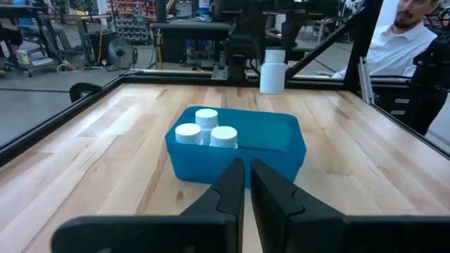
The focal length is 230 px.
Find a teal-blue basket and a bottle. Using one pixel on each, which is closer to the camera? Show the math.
Teal-blue basket: at (271, 143), depth ≈ 42.2 cm
Bottle: at (223, 133), depth ≈ 31.9 cm
Depths: 31.9 < 42.2
Answer: bottle
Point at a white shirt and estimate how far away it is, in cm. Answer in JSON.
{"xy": [394, 48], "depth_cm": 108.4}
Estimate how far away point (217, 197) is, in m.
0.067
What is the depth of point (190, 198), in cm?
31.4
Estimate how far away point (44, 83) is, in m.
2.946
